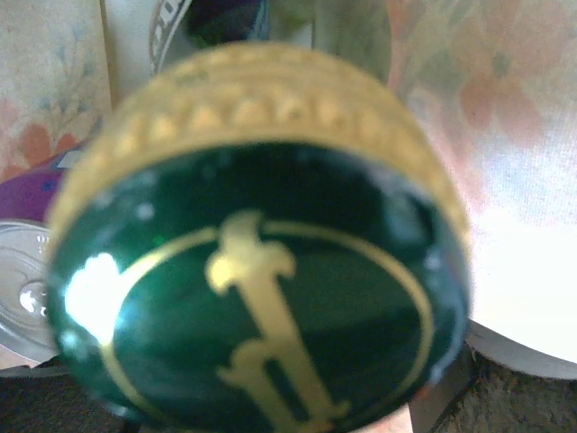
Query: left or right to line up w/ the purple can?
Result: left
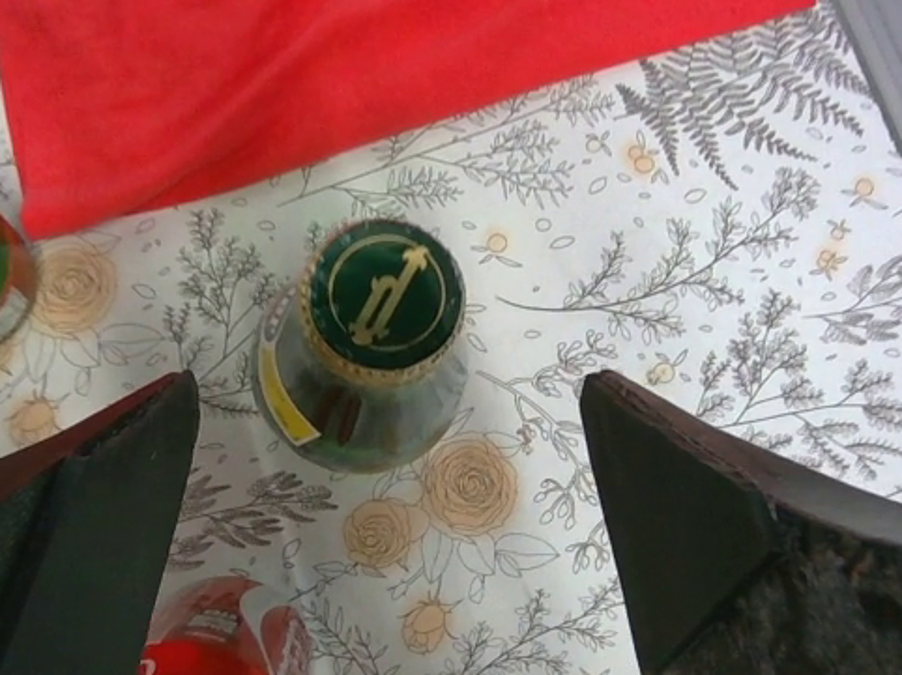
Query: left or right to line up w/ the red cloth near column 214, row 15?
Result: left
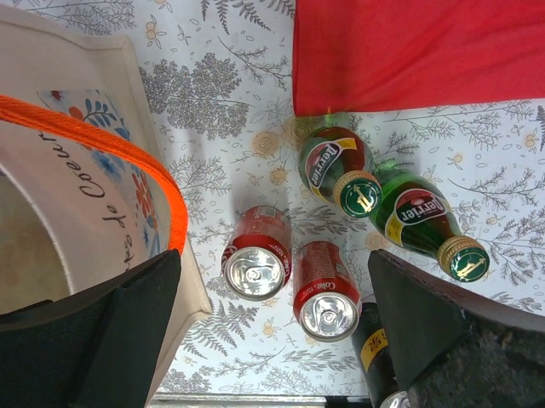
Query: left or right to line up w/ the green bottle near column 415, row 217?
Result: right
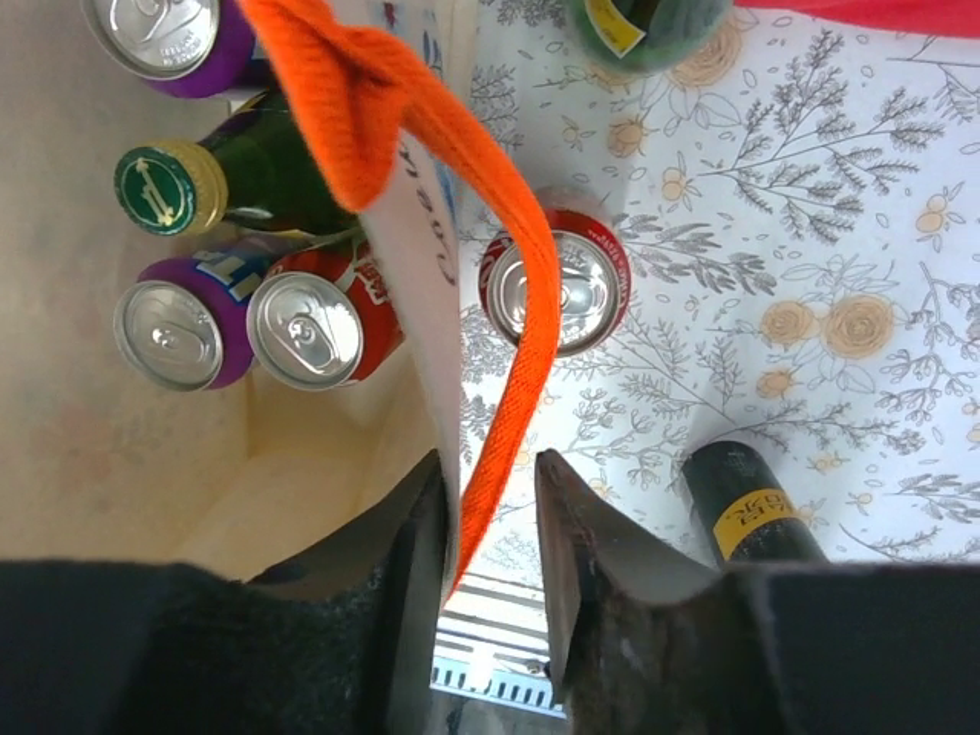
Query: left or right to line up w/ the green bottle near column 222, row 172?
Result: left
